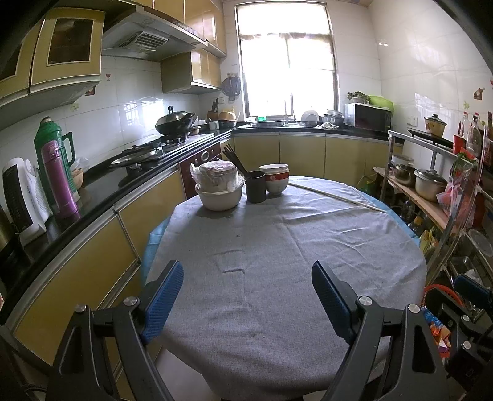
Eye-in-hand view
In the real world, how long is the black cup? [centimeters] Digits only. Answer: 12.7
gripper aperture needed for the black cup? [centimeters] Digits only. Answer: 7.2
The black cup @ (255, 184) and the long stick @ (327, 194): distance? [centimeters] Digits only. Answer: 30.8
